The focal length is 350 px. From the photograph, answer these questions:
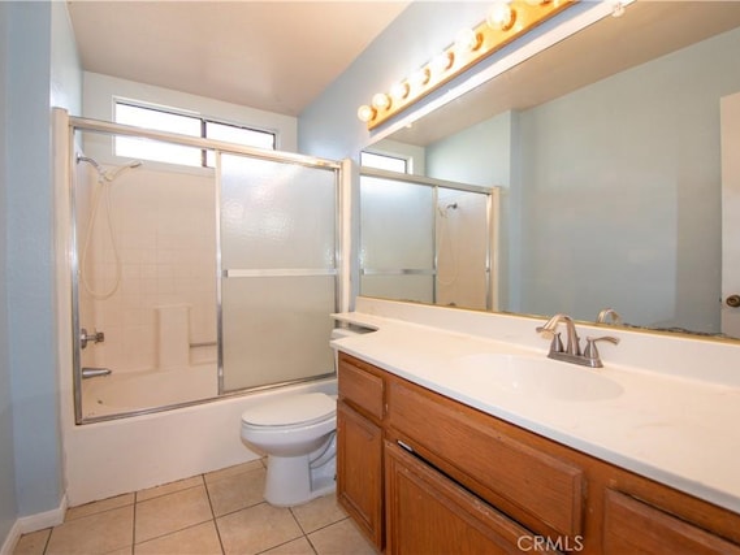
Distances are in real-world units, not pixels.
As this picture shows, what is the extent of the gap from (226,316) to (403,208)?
121 centimetres

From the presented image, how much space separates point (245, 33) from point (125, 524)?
2590mm

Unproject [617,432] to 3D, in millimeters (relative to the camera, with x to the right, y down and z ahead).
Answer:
(448, 280, 633)

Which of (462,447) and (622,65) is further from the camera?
(622,65)

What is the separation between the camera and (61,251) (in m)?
1.52

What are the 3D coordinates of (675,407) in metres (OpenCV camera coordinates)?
(0.64, 0.27, 0.73)

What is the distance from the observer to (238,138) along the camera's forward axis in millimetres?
3053

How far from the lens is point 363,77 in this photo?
2222 mm

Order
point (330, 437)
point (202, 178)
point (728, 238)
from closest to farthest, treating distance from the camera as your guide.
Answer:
point (728, 238)
point (330, 437)
point (202, 178)

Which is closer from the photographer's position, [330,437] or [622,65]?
[622,65]

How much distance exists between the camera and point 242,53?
2.23 meters

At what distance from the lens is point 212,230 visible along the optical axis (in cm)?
283

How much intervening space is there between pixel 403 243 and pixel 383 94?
33.6 inches

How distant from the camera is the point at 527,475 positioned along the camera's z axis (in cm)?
72

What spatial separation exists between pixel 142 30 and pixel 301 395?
7.52 feet

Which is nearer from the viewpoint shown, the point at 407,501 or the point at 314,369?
the point at 407,501

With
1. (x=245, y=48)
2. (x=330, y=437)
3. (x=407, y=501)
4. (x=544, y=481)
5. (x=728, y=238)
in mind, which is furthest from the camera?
(x=245, y=48)

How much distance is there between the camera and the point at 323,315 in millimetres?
2314

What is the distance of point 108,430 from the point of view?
5.38 feet

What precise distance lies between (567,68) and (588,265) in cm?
68

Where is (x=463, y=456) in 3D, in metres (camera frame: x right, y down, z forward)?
(0.23, 0.45, 0.86)

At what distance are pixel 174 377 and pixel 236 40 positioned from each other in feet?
7.45

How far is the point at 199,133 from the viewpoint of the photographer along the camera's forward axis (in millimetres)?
2887
